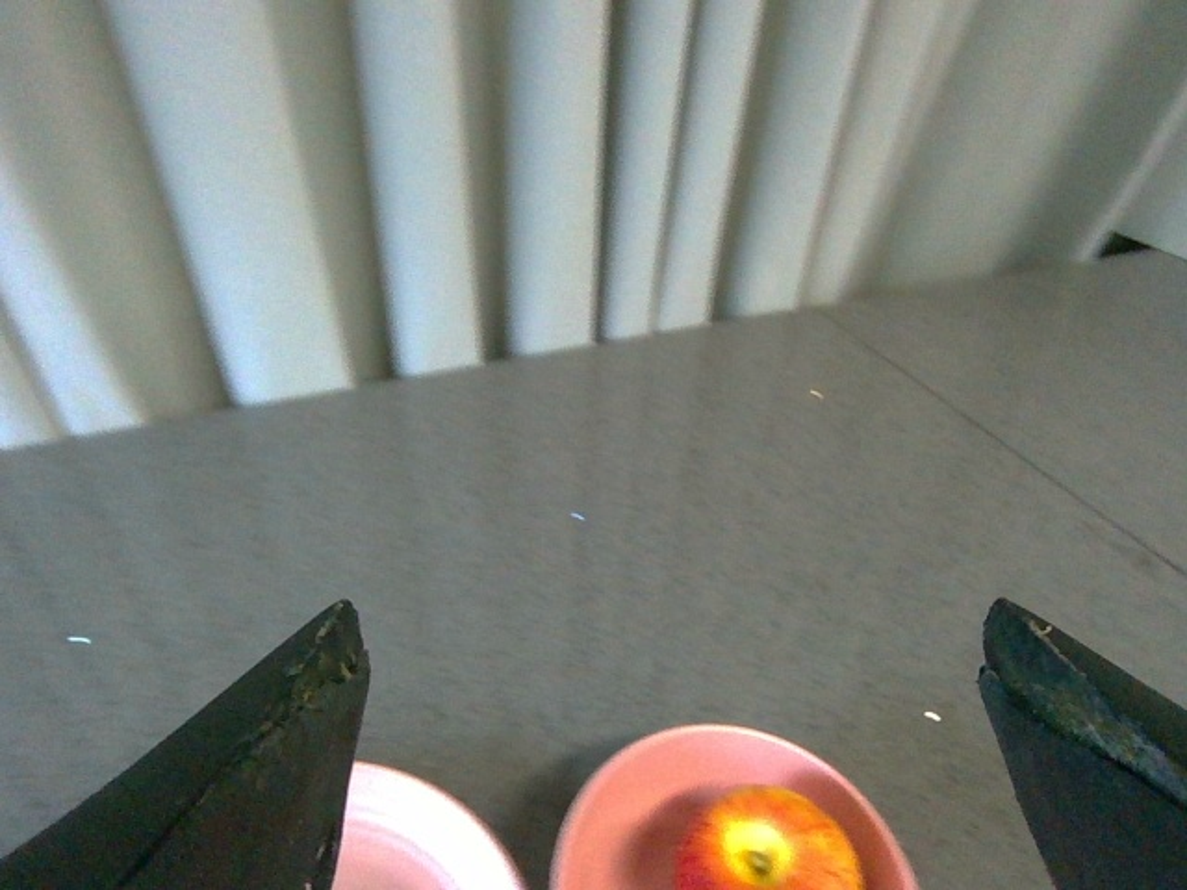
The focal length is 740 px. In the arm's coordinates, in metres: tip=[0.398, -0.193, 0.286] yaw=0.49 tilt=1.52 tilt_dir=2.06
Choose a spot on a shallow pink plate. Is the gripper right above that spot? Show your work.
Shallow pink plate: at (627, 820)
Going straight down, the gripper lands: below the picture
Offset right in the picture ≈ 0.022 m
Offset up in the picture ≈ 0.098 m
Picture right, in the arm's axes = (cos(yaw), sin(yaw)) = (cos(0.49), sin(0.49)) = (0.882, 0.471)
Picture up, in the arm's axes = (-sin(yaw), cos(yaw)) = (-0.471, 0.882)
Move = offset right × picture right + offset up × picture up = 0.022 × (0.882, 0.471) + 0.098 × (-0.471, 0.882) = (-0.027, 0.097) m
New position = tip + move = (0.398, -0.193) + (-0.027, 0.097) = (0.371, -0.096) m
Distance to move = √((-0.027)² + 0.097²) = 0.101 m
Lined up (within 0.02 m)? 0.101 ≥ 0.02, so no
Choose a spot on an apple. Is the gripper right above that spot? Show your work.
Apple: at (761, 835)
Going straight down, the gripper lands: below the picture
Offset right in the picture ≈ 0.067 m
Offset up in the picture ≈ 0.077 m
Picture right, in the arm's axes = (cos(yaw), sin(yaw)) = (cos(0.49), sin(0.49)) = (0.882, 0.471)
Picture up, in the arm's axes = (-sin(yaw), cos(yaw)) = (-0.471, 0.882)
Move = offset right × picture right + offset up × picture up = 0.067 × (0.882, 0.471) + 0.077 × (-0.471, 0.882) = (0.023, 0.099) m
New position = tip + move = (0.398, -0.193) + (0.023, 0.099) = (0.421, -0.094) m
Distance to move = √(0.023² + 0.099²) = 0.102 m
Lined up (within 0.02 m)? 0.102 ≥ 0.02, so no
